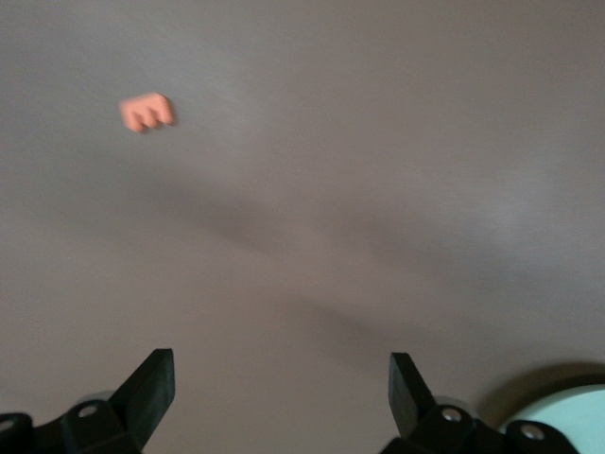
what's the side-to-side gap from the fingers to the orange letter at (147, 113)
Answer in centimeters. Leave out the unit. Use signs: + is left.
10.4

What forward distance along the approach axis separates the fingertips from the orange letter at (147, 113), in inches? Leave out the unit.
4.4

